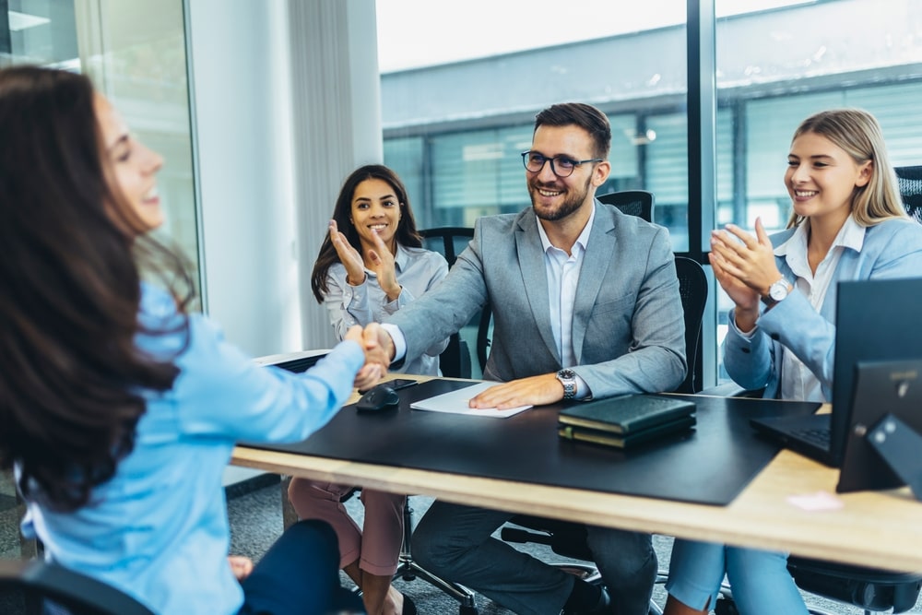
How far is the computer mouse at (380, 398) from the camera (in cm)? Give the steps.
Edge pixels: (356, 406), (396, 392)
Actual span ≈ 9.7 cm
Apparent span = sqrt((396 - 356)^2 + (406 - 392)^2) = 42 px
Focal length ≈ 770 px
Depth = focal length * actual span / apparent span = 770 * 9.7 / 42 = 177.8 cm
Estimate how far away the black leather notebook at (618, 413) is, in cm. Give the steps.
Edge pixels: (561, 425), (693, 402)
Actual span ≈ 24.5 cm
Apparent span = sqrt((693 - 561)^2 + (425 - 402)^2) = 134 px
Depth = focal length * actual span / apparent span = 770 * 24.5 / 134 = 140.8 cm
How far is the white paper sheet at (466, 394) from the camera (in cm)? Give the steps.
Edge pixels: (424, 399), (530, 408)
Actual span ≈ 24.1 cm
Apparent span = sqrt((530 - 424)^2 + (408 - 399)^2) = 106 px
Depth = focal length * actual span / apparent span = 770 * 24.1 / 106 = 175.1 cm
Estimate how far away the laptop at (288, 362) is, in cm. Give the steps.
Edge pixels: (254, 361), (329, 351)
Actual span ≈ 20.3 cm
Apparent span = sqrt((329 - 254)^2 + (361 - 351)^2) = 76 px
Depth = focal length * actual span / apparent span = 770 * 20.3 / 76 = 205.7 cm
